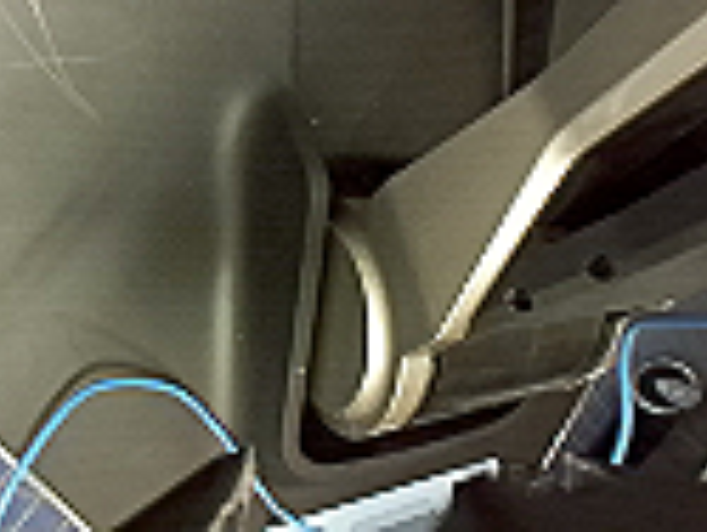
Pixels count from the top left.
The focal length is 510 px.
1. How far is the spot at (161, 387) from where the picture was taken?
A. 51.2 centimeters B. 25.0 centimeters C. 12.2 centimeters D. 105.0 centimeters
B
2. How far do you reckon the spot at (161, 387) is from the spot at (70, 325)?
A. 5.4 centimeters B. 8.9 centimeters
A
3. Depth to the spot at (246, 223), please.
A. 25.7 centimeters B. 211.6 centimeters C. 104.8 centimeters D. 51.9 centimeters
A
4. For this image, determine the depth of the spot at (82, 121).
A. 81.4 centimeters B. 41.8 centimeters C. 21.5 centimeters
C
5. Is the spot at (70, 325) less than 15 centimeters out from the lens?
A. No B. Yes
A
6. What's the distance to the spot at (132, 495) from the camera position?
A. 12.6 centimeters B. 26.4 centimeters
B
